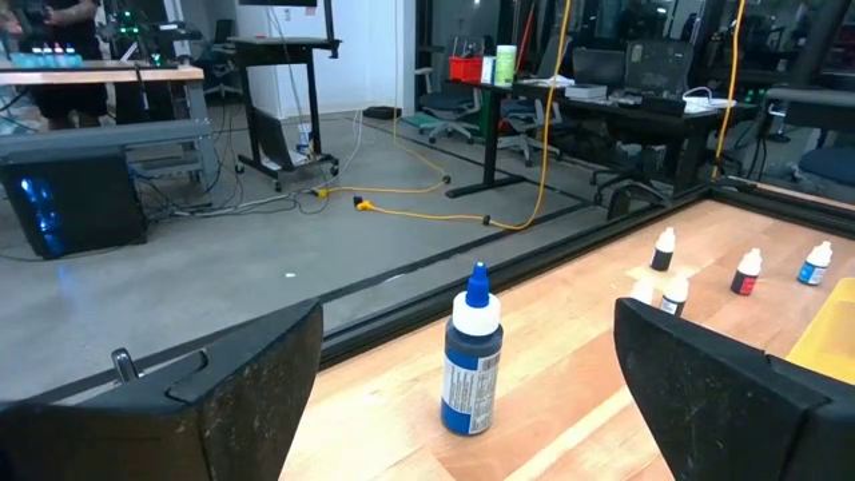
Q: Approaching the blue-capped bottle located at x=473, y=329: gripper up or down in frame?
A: Down.
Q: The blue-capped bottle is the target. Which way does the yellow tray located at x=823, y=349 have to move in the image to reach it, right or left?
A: Left.
